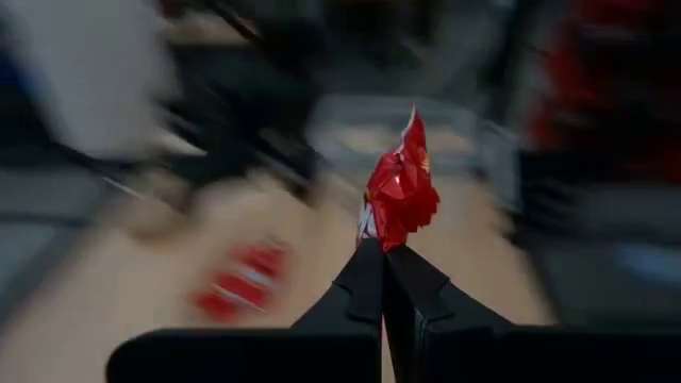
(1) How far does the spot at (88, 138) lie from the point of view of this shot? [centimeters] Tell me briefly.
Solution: The camera is separated from the spot at (88, 138) by 46.8 centimeters.
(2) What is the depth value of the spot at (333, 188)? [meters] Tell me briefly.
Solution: The depth of the spot at (333, 188) is 0.699 meters.
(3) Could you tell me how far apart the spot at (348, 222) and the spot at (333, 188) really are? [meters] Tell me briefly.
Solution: distance from the spot at (348, 222) to the spot at (333, 188) is roughly 0.108 meters
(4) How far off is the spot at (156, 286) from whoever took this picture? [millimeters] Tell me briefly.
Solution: Along the camera's viewing axis, the spot at (156, 286) is 512 millimeters out.
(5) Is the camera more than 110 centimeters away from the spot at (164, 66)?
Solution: no
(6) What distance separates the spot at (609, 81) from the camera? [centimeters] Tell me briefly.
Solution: The camera is separated from the spot at (609, 81) by 132.2 centimeters.
